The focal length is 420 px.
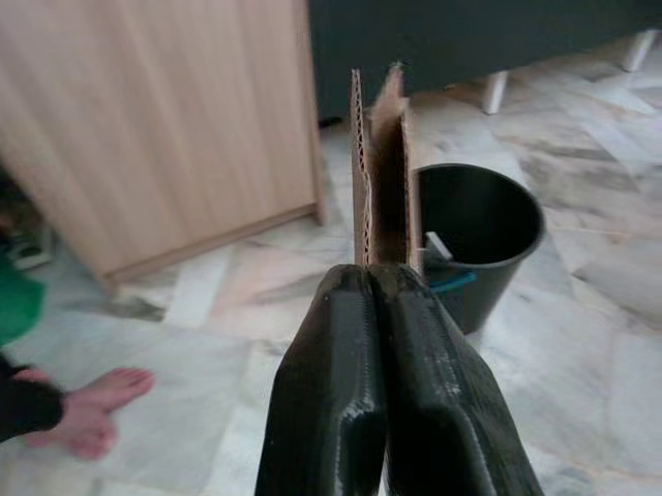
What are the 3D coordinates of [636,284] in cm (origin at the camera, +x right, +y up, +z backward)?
(67.3, -8.5, -92.4)

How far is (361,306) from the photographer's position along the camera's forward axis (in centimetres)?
7.1

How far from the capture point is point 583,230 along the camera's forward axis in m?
1.045

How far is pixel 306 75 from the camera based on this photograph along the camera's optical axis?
0.826 m

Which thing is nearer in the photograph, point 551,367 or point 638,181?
point 551,367

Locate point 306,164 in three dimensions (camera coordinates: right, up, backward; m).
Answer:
(-0.062, 0.189, -0.966)

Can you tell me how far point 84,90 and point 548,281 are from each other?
985mm

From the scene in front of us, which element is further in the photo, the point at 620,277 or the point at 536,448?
the point at 620,277

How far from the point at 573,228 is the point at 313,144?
2.241 ft

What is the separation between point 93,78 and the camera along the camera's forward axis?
667 millimetres

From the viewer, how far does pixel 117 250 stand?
2.955 feet

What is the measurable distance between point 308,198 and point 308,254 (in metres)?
0.138

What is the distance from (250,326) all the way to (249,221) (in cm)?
25.3

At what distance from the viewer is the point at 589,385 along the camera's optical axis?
795 millimetres

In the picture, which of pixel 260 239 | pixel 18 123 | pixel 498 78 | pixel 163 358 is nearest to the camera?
pixel 18 123

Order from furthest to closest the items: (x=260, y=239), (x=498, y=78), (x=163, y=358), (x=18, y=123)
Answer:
(x=498, y=78), (x=260, y=239), (x=163, y=358), (x=18, y=123)

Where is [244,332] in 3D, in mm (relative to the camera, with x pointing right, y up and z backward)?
(-190, -183, -897)

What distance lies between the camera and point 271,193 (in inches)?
38.49

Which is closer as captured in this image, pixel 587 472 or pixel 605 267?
pixel 587 472

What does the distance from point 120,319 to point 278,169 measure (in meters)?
0.487

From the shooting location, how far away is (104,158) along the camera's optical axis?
763mm

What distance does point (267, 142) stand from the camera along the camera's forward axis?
0.885 m

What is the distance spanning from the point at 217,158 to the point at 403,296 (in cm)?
84.6
